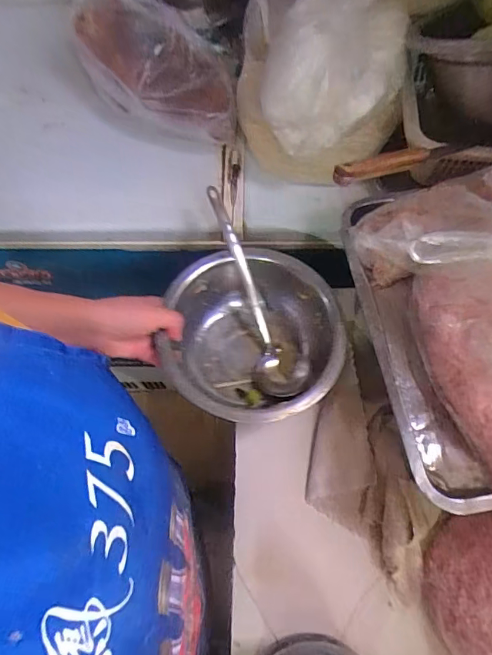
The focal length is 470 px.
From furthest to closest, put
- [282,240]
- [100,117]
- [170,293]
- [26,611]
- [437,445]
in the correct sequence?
[100,117] > [282,240] > [170,293] > [437,445] > [26,611]

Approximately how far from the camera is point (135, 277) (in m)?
0.777

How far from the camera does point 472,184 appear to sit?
0.513 metres

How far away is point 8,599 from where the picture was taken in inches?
7.66

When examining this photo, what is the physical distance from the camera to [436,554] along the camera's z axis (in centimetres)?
52.1

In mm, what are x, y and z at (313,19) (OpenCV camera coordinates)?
(81, -370, 565)

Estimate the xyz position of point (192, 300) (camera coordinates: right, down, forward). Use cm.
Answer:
(-7.2, -3.7, 63.8)

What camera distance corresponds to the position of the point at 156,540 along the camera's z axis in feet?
0.924

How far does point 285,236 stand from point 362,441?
0.311 metres

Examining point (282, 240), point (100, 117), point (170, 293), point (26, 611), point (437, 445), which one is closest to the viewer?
point (26, 611)

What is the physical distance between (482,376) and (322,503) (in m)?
0.239

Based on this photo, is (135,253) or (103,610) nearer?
(103,610)

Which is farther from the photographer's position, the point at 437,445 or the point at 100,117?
the point at 100,117

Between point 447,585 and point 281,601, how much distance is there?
179 millimetres

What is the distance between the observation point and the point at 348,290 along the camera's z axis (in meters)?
0.687

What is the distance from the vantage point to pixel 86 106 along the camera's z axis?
78.4cm

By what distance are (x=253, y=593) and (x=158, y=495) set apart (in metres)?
0.316

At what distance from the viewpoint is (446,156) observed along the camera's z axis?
570 mm

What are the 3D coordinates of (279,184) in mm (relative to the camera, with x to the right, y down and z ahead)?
(49, -209, 689)

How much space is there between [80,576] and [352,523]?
16.04 inches

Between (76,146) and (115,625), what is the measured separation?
2.530 ft

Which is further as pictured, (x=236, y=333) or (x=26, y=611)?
(x=236, y=333)

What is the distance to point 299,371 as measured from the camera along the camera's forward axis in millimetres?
593
